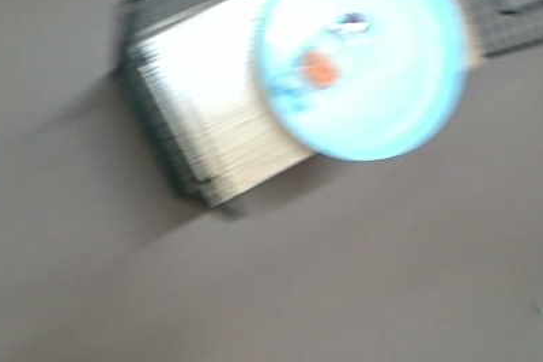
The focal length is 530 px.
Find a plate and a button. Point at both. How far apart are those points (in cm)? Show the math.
Plate: at (385, 80), depth ~ 45.2 cm
Button: at (320, 68), depth ~ 43.2 cm
Gap across the image ~ 6.0 cm
Depth gap = 45.2 - 43.2 = 2.0 cm
Total distance = sqrt(gap across the image**2 + depth gap**2) = sqrt(6.0**2 + 2.0**2) = 6.3 cm
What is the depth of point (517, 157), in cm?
69.3
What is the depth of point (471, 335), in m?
0.687
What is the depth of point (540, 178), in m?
0.703
